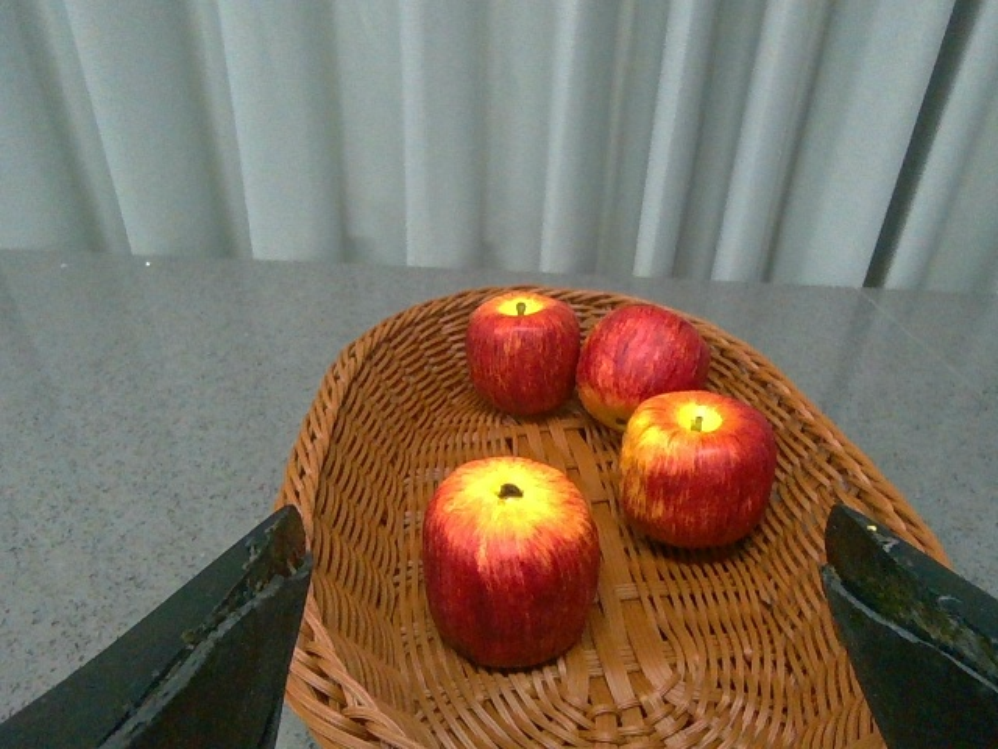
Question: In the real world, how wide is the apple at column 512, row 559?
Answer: approximately 2.5 in

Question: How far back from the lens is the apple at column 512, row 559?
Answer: approximately 8.2 in

